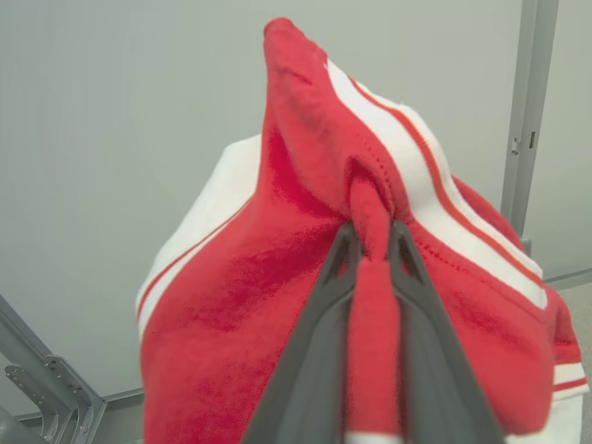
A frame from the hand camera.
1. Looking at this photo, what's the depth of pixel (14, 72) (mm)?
~518mm
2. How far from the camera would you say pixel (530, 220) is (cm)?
~70.3cm
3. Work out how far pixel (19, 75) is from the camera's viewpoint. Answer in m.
~0.519m
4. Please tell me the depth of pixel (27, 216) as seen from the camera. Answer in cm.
~62.5cm
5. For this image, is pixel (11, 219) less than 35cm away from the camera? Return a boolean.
false
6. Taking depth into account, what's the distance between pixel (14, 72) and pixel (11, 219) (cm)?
~23.4cm
